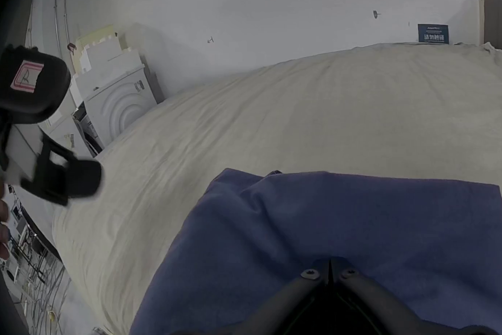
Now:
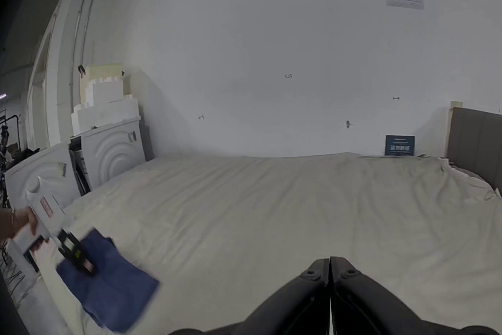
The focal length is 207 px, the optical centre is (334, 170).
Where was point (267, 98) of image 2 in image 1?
[281, 1]
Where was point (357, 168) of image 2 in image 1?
[397, 49]
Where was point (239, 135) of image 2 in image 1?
[256, 46]
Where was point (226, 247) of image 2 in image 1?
[270, 113]
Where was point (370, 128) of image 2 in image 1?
[400, 17]
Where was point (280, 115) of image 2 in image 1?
[298, 15]
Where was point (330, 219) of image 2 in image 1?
[390, 74]
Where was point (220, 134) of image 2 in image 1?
[233, 51]
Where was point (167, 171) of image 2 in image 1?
[182, 98]
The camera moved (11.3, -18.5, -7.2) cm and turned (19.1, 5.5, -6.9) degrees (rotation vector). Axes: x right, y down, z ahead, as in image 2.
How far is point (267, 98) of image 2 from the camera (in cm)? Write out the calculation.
Same point in image 1: (281, 1)
Lens distortion: too large to triangulate
Depth ≈ 112.6 cm
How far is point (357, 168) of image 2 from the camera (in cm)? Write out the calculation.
Same point in image 1: (397, 49)
Lens distortion: too large to triangulate
Depth ≈ 92.9 cm
